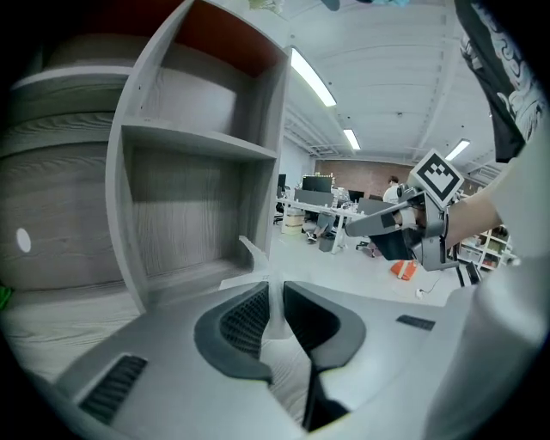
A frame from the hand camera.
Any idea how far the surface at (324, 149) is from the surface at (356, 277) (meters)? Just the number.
4.27

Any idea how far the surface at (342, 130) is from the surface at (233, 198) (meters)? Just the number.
3.49

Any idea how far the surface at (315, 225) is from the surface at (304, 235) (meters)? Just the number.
1.03

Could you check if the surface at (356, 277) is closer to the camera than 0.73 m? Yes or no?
no

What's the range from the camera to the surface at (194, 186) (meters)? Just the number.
0.26

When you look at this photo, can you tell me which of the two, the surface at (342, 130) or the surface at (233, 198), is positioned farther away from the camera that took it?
surface at (342, 130)

